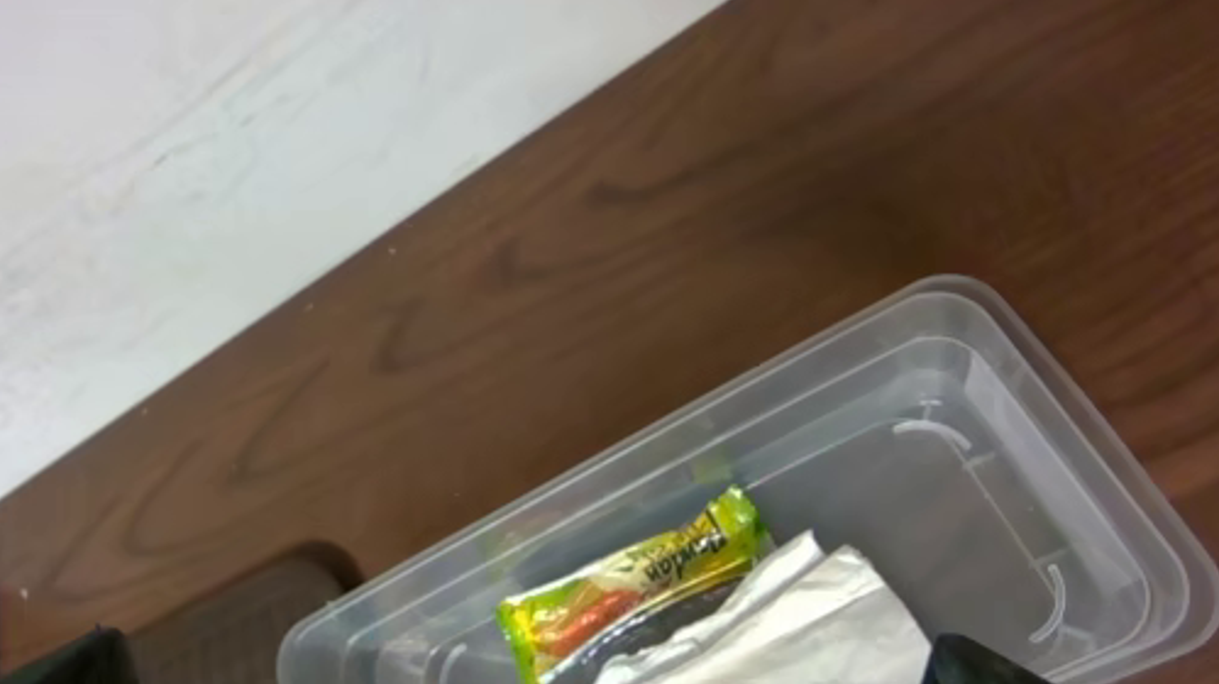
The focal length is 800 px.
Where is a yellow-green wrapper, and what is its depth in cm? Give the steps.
Pixel: (587, 607)
Opposite edges: (514, 650), (755, 511)
Apparent span = sqrt((755 - 514)^2 + (650 - 511)^2) = 278 px
Actual span: about 13.0 cm
Distance = focal length * actual span / apparent span = 800 * 13.0 / 278 = 37.4 cm
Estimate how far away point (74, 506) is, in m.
0.614
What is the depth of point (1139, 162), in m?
0.341
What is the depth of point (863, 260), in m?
0.385
